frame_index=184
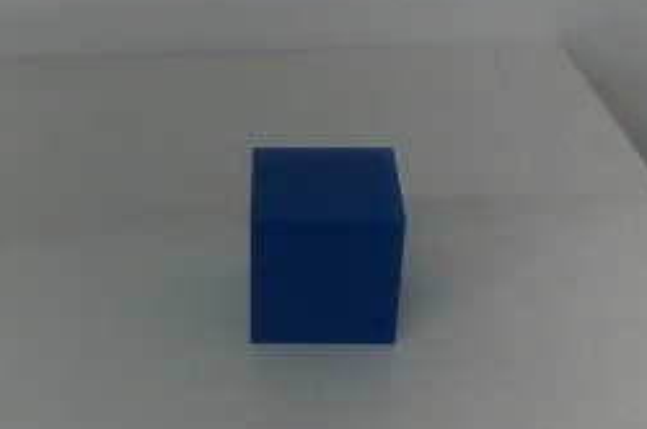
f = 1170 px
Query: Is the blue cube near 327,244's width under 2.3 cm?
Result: no
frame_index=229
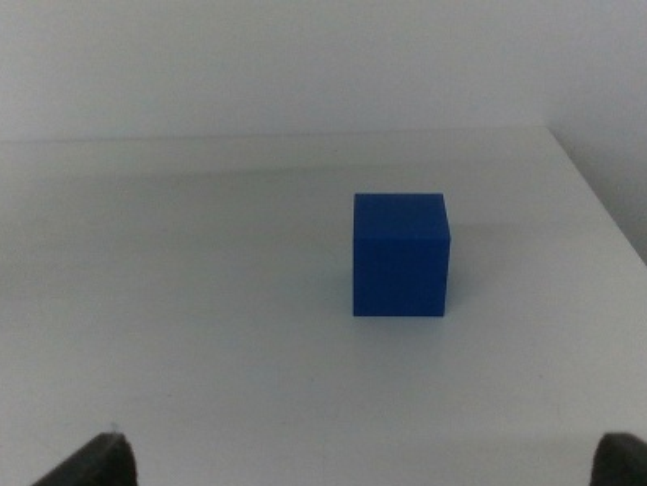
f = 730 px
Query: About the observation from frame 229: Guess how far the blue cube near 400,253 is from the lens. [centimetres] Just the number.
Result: 36.9
